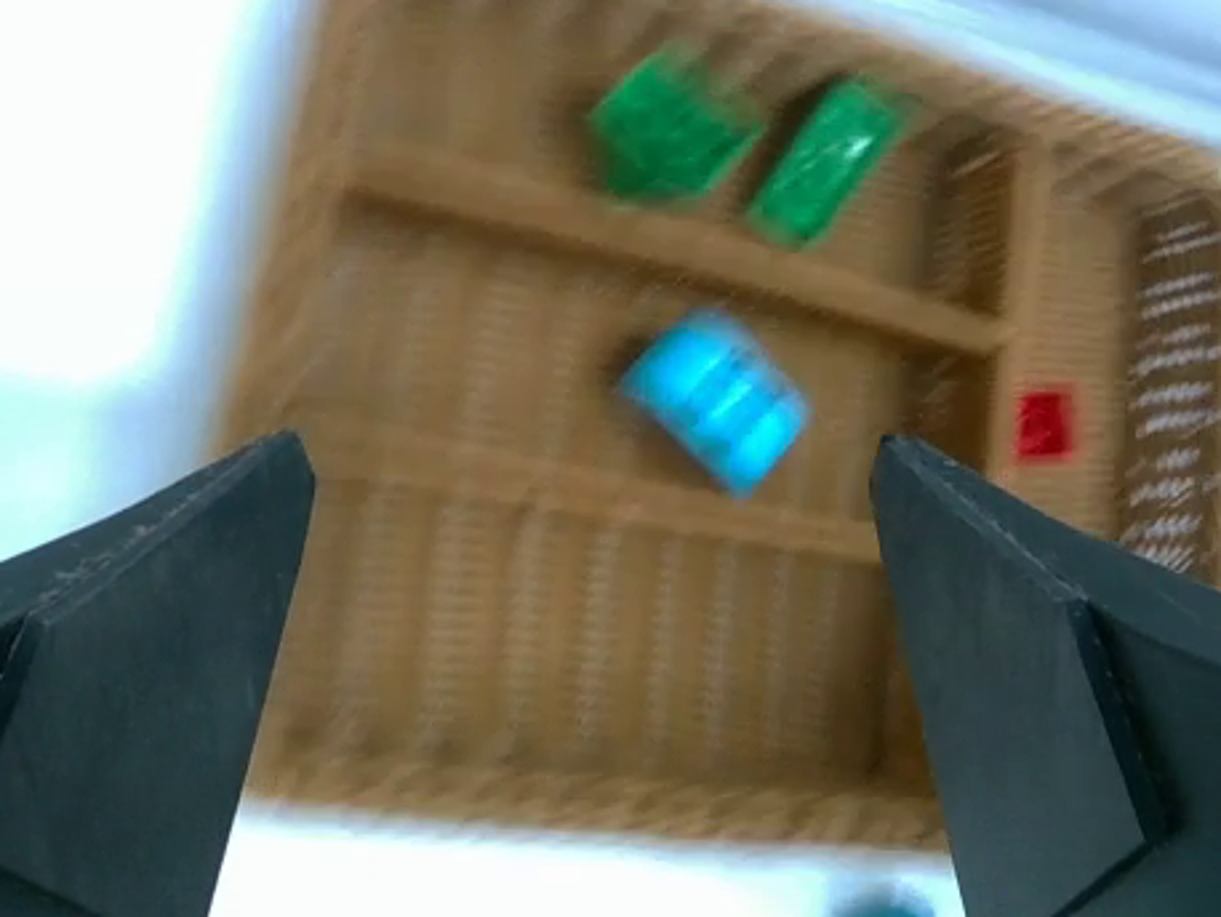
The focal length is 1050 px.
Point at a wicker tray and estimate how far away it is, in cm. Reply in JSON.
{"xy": [550, 633], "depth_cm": 37.0}
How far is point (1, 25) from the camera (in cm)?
33.5
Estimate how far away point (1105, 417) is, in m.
0.470
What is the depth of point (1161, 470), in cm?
46.3
